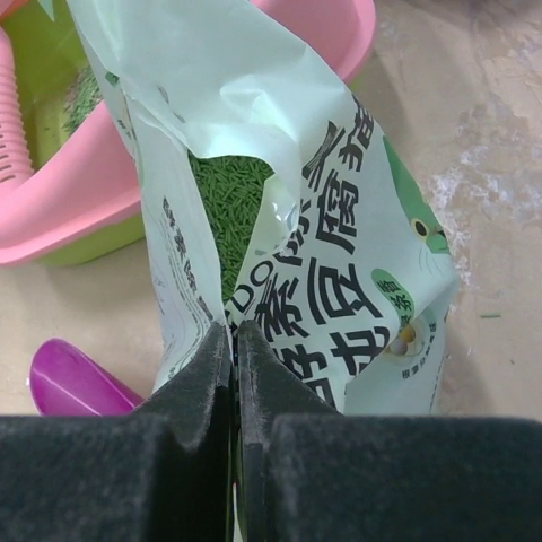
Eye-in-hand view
Operator: Which way is the purple scoop near 77,390, left or right of the gripper jaws?
Robot: Left.
Operator: How deep is the bag near 219,89 relative to the fingertips, in the gripper's pointing direction?
Robot: 2.3 in.
Operator: For alignment with the bag near 219,89, what lateral step should the arm take?
Robot: Left 0.2 in.
Operator: Tell me the along-axis distance from the gripper's tips to the purple scoop near 77,390.
Robot: 2.9 in.
